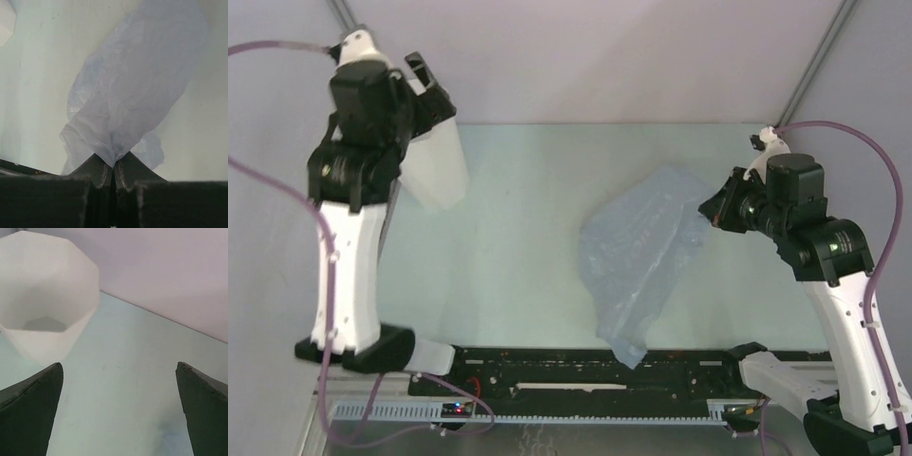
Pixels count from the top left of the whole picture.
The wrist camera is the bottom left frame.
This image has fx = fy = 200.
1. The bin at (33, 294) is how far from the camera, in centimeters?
Somewhere near 54.0 cm.
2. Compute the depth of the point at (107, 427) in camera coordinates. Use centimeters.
Looks like 57.0 cm.
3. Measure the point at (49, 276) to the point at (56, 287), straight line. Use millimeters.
Approximately 33 mm.
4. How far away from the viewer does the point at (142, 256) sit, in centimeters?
It's roughly 56.5 cm from the lens.
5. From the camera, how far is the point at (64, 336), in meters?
About 0.379 m from the camera.
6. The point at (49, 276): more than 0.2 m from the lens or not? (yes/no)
yes
